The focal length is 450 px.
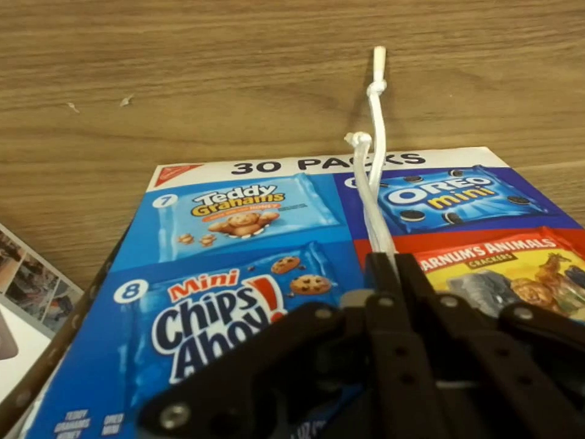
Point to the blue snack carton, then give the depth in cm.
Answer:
(309, 249), 20.5 cm

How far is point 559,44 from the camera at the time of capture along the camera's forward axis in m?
0.28

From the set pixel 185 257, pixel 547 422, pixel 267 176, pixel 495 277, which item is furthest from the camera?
pixel 267 176

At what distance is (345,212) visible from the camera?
0.762ft

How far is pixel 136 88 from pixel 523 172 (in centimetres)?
28.0

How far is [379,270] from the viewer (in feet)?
0.49

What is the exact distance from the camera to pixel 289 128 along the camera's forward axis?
0.31 metres

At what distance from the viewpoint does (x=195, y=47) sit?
0.28 m

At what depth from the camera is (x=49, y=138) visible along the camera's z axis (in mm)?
305

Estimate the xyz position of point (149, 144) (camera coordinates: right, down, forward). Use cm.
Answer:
(-9.7, -5.1, 30.9)

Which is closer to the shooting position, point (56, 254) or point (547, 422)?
point (547, 422)

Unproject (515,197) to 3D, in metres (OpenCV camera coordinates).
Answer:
(0.120, -0.012, 0.236)

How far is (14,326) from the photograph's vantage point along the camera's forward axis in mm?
321

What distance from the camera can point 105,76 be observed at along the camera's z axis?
0.933 feet

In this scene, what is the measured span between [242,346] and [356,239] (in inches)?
4.42

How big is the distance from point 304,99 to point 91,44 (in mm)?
133

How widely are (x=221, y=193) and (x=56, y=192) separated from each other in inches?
5.66

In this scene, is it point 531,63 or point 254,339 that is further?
point 531,63

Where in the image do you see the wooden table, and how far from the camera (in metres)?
(211, 74), 0.285 metres
